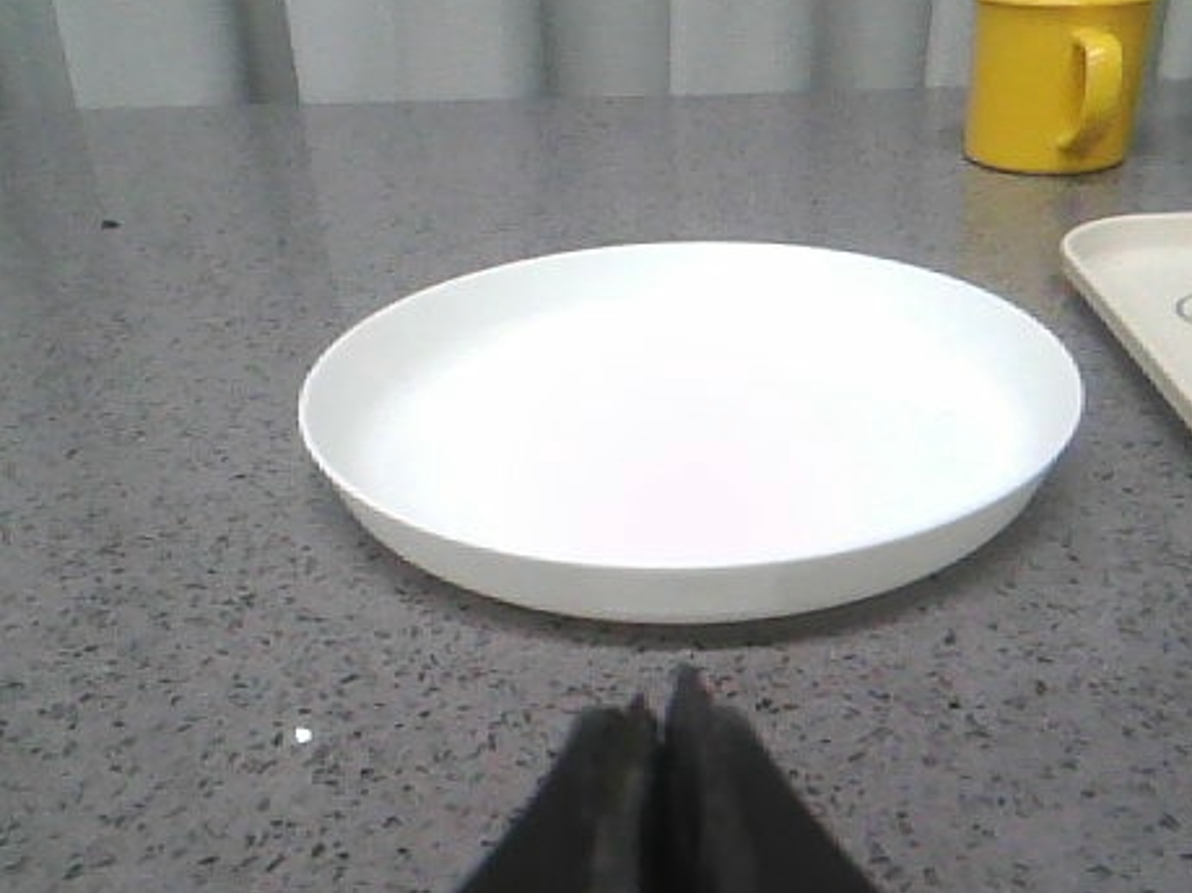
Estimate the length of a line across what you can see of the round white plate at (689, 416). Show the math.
Physical size ≈ 17.0 cm
Edge pixels: (299, 433), (1076, 433)
Size in the image = 1076 - 299 = 777 px
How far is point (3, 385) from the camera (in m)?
0.37
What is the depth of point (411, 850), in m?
0.20
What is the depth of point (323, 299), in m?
0.43
